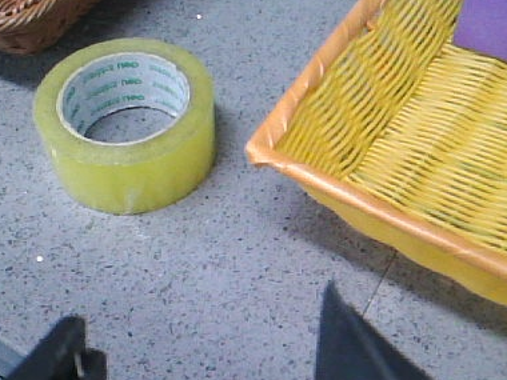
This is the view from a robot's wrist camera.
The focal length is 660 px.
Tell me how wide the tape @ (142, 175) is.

4.1 inches

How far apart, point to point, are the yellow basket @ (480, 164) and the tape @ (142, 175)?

8.0 inches

